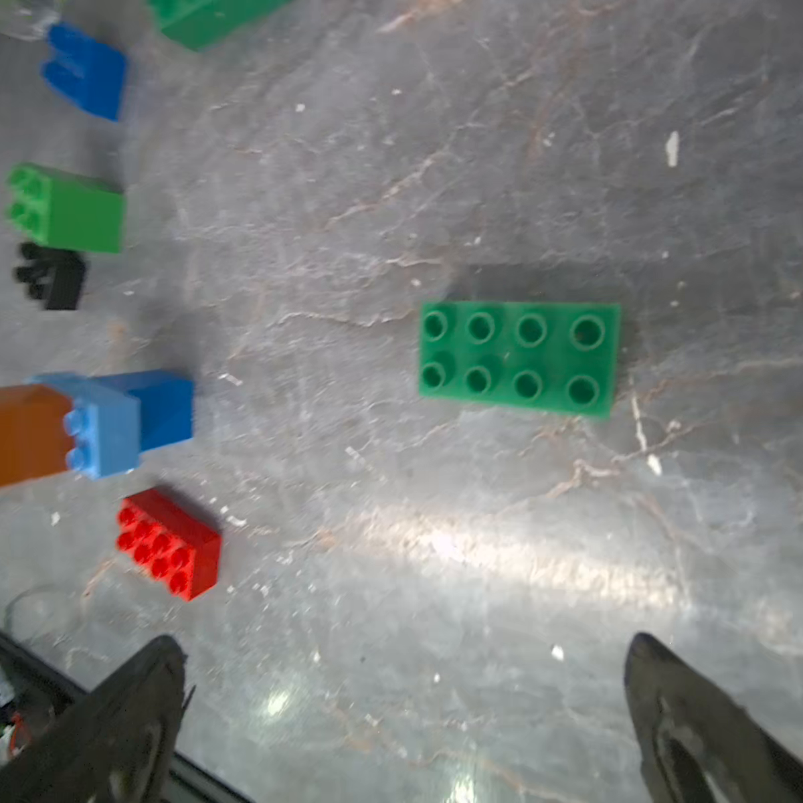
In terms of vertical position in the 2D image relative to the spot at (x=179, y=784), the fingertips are further up.
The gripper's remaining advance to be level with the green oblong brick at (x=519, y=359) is 2.8 in.
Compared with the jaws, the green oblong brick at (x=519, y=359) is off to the right.
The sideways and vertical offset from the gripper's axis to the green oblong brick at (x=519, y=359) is 1.4 in right and 1.4 in up.
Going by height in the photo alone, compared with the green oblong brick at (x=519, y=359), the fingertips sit lower.
